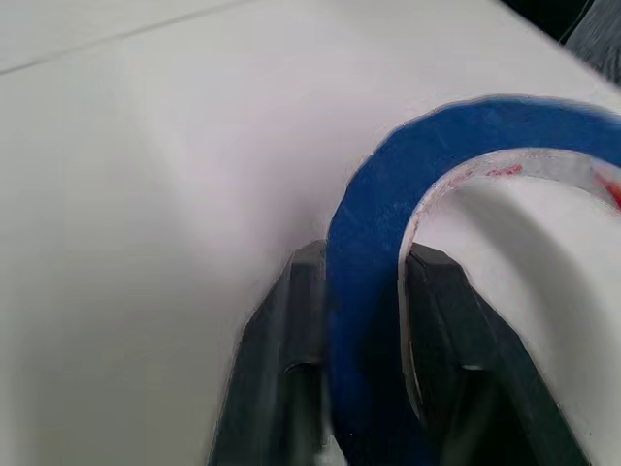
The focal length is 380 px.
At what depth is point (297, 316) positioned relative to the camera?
64 mm

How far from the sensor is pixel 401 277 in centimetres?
8.2

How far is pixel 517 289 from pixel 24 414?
0.473 ft

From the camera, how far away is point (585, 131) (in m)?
0.104

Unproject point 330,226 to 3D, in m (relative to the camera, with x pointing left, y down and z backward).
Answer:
(-0.005, -0.001, -0.087)

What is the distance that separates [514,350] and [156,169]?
12.8cm

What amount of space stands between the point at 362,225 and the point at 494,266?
2.40 inches

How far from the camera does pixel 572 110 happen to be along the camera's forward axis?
4.08 inches

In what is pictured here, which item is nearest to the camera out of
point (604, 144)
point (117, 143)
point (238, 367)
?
point (238, 367)

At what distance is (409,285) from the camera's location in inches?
3.09

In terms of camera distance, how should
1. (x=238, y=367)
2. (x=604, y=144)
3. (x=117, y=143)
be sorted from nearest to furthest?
(x=238, y=367), (x=604, y=144), (x=117, y=143)

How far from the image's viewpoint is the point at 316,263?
80mm

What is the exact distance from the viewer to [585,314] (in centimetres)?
11.4

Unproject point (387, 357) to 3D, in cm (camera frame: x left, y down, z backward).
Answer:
(-1.6, 2.4, -7.4)

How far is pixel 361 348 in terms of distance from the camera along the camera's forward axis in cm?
7.5

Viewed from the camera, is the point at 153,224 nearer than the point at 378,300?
No

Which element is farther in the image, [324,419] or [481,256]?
[481,256]

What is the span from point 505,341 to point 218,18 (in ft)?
0.646

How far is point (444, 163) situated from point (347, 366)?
0.182 feet

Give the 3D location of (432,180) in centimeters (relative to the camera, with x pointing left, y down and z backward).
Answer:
(-3.1, -1.3, -9.4)

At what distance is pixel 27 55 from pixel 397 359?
0.671 feet

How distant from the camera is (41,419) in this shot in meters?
0.098

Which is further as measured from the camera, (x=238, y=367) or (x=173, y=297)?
(x=173, y=297)
